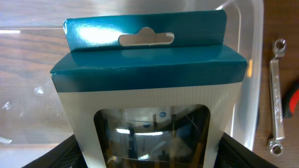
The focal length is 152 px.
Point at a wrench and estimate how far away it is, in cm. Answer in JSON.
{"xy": [275, 98], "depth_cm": 21.4}
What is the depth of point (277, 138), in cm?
21.6
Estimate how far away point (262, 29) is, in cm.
19.9
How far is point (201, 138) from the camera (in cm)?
7.3
